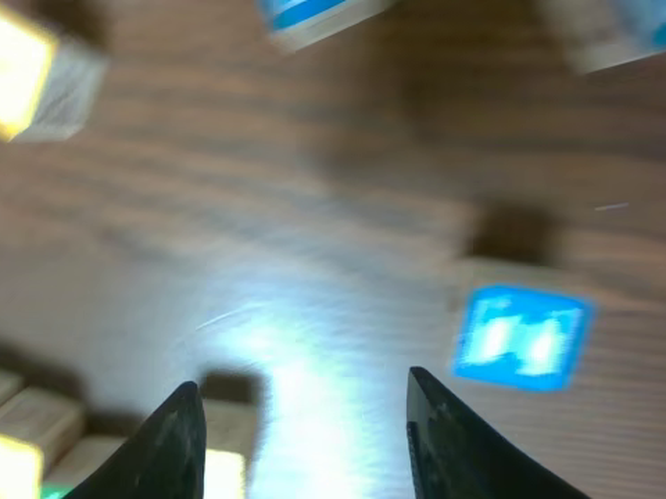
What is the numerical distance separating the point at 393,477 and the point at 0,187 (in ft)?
0.647

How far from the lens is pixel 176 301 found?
0.174 metres

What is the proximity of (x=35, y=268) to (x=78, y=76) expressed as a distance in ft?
0.269

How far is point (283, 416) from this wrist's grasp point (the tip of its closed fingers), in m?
0.096

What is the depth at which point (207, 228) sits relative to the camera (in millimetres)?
166

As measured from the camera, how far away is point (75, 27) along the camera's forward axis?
0.492 feet

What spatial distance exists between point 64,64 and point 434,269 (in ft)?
0.460

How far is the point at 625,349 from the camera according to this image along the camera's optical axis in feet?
0.553

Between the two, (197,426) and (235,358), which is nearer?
(197,426)

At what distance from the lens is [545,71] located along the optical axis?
147 mm

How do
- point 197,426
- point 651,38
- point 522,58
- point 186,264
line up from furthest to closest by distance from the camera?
point 186,264 > point 522,58 > point 651,38 > point 197,426

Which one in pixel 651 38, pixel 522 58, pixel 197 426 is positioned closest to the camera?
pixel 197 426

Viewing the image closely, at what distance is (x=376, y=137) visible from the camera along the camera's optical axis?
15.5 centimetres

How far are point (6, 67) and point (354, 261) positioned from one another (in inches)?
5.02

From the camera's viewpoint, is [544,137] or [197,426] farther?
[544,137]

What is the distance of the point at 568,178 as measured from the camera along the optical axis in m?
0.155

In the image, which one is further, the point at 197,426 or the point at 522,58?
the point at 522,58

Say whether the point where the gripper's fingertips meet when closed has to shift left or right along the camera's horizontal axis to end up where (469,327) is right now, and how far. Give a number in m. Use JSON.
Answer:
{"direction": "right", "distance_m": 0.050}

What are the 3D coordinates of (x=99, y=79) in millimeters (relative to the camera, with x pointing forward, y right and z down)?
(154, -84, -61)

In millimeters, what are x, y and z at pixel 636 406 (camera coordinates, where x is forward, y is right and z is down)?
(174, 110, 57)

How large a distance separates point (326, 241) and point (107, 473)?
11.5 cm

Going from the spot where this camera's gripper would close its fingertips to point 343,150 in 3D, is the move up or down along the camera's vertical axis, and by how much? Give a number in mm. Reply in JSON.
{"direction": "up", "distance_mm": 69}

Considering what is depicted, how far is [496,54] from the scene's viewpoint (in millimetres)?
147

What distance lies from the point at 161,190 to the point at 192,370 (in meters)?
0.075

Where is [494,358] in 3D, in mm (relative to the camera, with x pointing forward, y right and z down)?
(142, 49, 33)

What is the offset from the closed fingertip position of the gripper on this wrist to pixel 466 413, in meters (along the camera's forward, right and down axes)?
(-0.021, 0.030, -0.008)

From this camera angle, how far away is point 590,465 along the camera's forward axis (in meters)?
0.181
